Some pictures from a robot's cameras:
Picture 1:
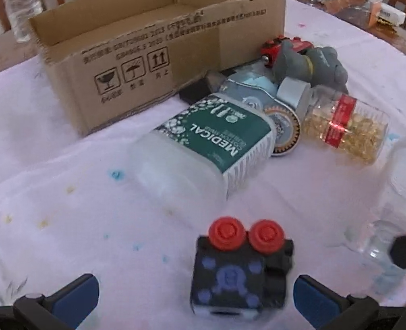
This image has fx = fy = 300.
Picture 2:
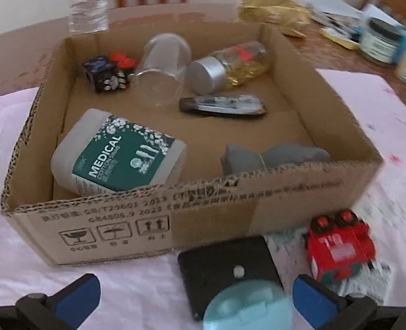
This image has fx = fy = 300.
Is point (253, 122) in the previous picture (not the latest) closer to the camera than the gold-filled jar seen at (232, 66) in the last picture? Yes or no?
yes

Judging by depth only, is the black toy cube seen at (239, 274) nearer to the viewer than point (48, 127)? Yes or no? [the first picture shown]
yes

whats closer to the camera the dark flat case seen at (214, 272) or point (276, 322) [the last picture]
point (276, 322)

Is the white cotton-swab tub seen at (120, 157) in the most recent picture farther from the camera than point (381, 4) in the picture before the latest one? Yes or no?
no

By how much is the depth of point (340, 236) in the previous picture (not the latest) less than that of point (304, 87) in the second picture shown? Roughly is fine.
11 centimeters

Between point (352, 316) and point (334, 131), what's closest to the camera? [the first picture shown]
point (352, 316)

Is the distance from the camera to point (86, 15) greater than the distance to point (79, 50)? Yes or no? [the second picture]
yes

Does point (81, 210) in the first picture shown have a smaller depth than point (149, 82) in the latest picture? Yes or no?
yes

